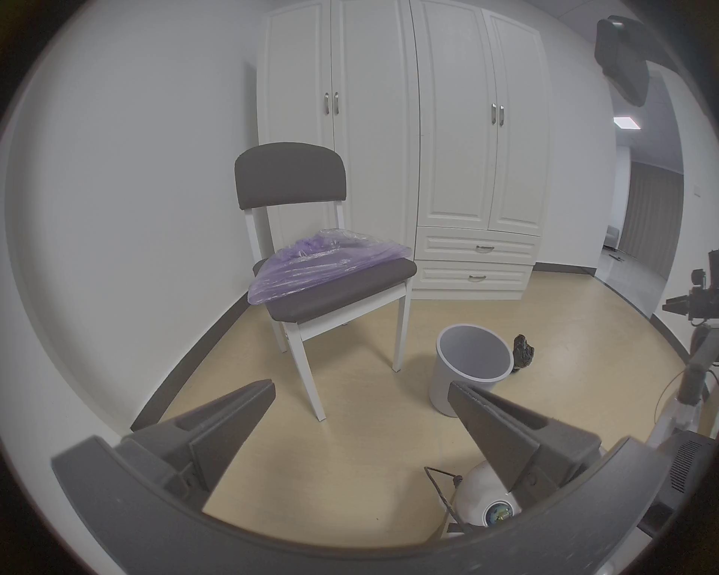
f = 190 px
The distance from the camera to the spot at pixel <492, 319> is 94.4 cm.
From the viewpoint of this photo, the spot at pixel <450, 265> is 102.7 cm away.
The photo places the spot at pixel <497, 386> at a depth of 59.4 cm.
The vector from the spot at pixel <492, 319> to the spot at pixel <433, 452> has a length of 79.3 cm.
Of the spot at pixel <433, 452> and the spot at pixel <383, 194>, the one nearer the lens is the spot at pixel <433, 452>.
